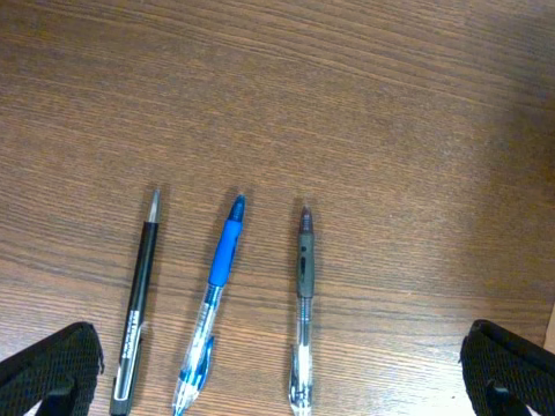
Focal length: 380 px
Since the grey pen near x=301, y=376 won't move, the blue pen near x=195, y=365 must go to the right in the image to meet it.
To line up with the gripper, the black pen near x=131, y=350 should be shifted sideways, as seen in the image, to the right.
